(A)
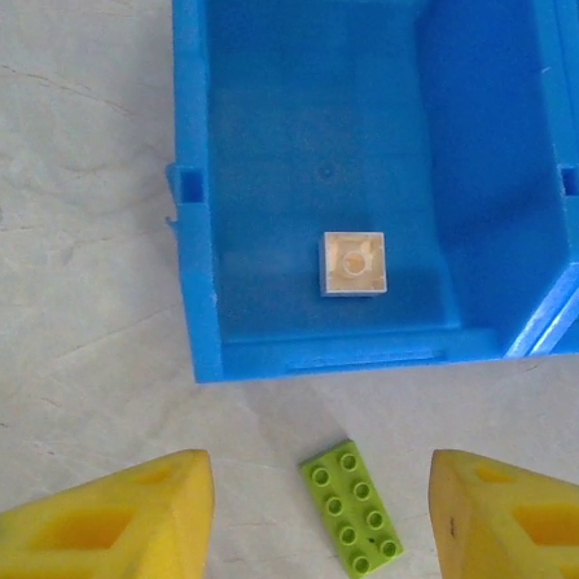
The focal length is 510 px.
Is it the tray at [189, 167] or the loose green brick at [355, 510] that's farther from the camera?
the loose green brick
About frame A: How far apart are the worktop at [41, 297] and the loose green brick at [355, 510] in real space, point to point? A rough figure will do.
19 cm
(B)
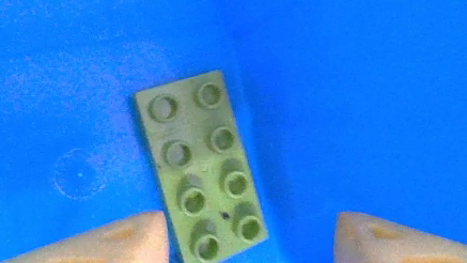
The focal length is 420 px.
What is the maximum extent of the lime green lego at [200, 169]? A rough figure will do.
6 cm
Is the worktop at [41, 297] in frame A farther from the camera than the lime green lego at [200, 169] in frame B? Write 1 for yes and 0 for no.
1
